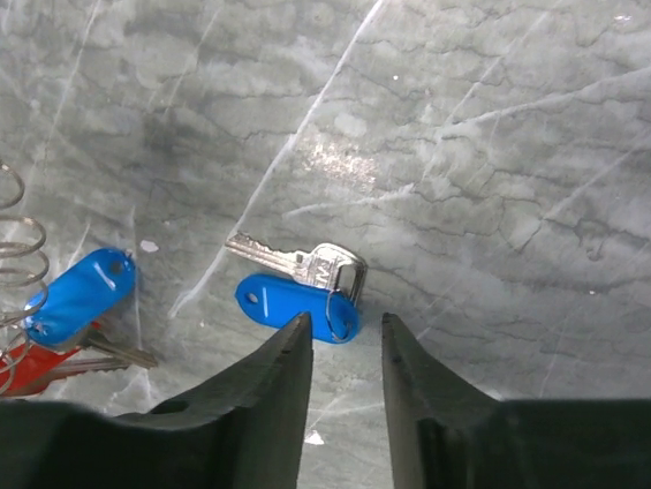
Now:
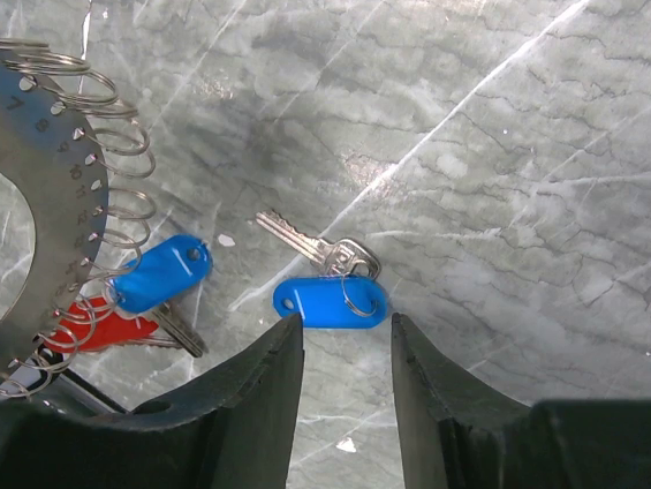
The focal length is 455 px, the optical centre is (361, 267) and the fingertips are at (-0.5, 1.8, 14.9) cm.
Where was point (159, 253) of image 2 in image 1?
[78, 272]
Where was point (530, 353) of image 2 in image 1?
[472, 312]
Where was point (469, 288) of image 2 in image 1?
[396, 253]
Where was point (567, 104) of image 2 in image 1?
[452, 34]
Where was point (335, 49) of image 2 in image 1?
[206, 20]
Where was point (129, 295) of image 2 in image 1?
[50, 326]
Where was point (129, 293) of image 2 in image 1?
[50, 324]
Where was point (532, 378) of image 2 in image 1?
[481, 339]
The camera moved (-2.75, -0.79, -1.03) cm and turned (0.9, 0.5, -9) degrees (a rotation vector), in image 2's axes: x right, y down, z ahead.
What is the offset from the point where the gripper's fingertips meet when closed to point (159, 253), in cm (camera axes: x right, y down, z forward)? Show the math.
Match in image 1: (78, 272)
Lens distortion: small
With the camera's turn undone = (78, 272) rotated by (-0.9, -0.5, 9) degrees = (75, 234)
Parallax in x = 75 - 159 = -84 px
Pixels from centre = 75 - 361 = -286 px
Depth = (focal length * move right - pixels from centre * move ahead) / parallax = (455 * (-2.75) - (-286) * (-1.03)) / (-84) = (-1251.25 - 294.58) / (-84) = -1545.83 / (-84) = 18.4 cm
Right of the camera = (x - centre x) * depth / focal length = (159 - 361) * 18.4 / 455 = -8.2 cm
Down from the camera = (y - centre y) * depth / focal length = (253 - 267) * 18.4 / 455 = -0.6 cm
Offset = (right, down, depth) - fingertips = (-8.2, -0.6, 18.4) - (-0.5, 1.8, 14.9) = (-7.7, -2.4, 3.5) cm
Between the fingers? no
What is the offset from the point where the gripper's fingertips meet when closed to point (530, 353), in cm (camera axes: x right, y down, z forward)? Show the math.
Match in image 1: (472, 312)
Lens distortion: small
With the camera's turn undone = (472, 312) rotated by (-0.9, -0.5, 9) degrees = (459, 336)
Parallax in x = 459 - 530 = -71 px
Pixels from centre = 459 - 361 = 98 px
Depth = (focal length * move right - pixels from centre * move ahead) / parallax = (455 * (-2.75) - 98 * (-1.03)) / (-71) = (-1251.25 - (-100.94)) / (-71) = -1150.31 / (-71) = 16.2 cm
Right of the camera = (x - centre x) * depth / focal length = (530 - 361) * 16.2 / 455 = 6.0 cm
Down from the camera = (y - centre y) * depth / focal length = (353 - 267) * 16.2 / 455 = 3.1 cm
Offset = (right, down, depth) - fingertips = (6.0, 3.1, 16.2) - (-0.5, 1.8, 14.9) = (6.5, 1.3, 1.3) cm
Between the fingers? no
